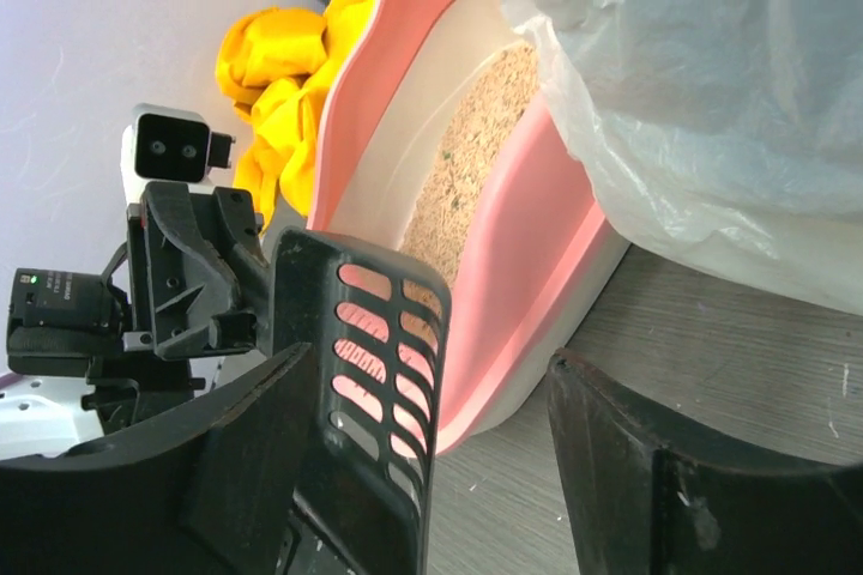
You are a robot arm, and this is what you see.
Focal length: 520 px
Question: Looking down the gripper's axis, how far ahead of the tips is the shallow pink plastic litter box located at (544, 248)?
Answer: 13.0 cm

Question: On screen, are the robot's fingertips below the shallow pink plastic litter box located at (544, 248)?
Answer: yes

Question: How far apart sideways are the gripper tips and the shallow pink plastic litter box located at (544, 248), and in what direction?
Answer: 6.5 cm to the right

